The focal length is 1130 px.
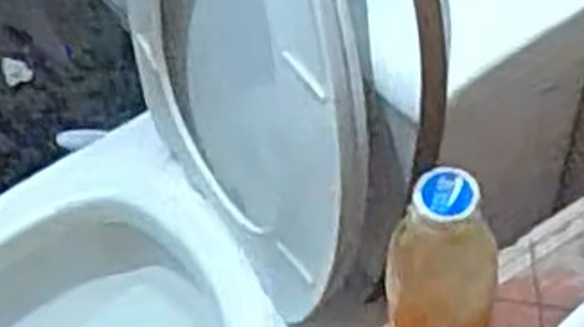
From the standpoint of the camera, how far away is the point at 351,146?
0.883 metres

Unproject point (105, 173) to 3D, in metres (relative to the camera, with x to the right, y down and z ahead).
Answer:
(-0.191, 0.010, 1.162)

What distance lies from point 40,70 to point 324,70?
24.64 inches

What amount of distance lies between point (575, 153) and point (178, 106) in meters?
0.370

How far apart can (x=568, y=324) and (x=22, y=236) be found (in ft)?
2.305

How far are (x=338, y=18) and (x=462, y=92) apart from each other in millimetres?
146

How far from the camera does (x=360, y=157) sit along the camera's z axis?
0.878 m

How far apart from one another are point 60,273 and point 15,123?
0.886 ft

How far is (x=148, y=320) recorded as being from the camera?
131.5cm

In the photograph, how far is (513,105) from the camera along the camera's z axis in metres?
0.803

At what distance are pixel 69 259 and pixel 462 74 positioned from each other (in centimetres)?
58.1

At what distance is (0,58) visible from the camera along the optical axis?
1.379 m

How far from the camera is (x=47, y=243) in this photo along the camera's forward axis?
1.160m

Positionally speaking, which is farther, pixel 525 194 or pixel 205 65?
pixel 205 65

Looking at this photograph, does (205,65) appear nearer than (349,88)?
No

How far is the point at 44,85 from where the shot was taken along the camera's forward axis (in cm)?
141.0

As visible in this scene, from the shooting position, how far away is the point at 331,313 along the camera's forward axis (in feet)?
3.123

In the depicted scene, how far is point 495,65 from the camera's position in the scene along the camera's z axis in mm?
748

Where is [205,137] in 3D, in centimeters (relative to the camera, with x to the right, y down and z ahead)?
(-7.9, -2.4, 103.5)

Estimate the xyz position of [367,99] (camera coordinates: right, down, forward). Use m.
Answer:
(0.057, -0.048, 0.861)
